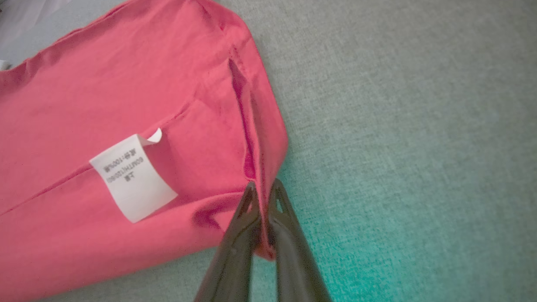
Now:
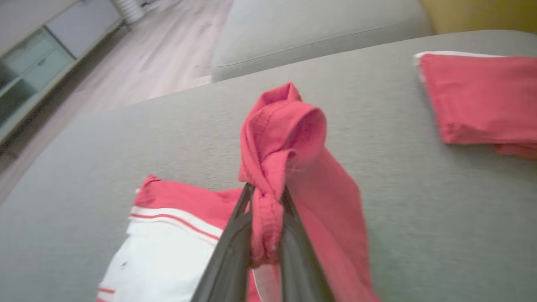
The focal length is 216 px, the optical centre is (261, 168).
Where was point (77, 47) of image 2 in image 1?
out of view
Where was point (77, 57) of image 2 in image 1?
out of view
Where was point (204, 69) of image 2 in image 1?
hidden
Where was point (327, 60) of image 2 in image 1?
out of view
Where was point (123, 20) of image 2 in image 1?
out of view
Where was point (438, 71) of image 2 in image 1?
out of view
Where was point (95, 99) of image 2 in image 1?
out of view
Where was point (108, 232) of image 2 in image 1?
out of view
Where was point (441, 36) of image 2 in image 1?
out of view
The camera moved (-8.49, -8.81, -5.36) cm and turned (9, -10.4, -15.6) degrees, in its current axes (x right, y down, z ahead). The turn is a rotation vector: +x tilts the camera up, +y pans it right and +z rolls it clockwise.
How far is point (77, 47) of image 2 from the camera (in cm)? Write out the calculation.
Same point in image 1: out of view, so can't triangulate
Depth: about 192.9 cm
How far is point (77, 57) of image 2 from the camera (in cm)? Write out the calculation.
Same point in image 1: out of view, so can't triangulate
Depth: about 193.1 cm
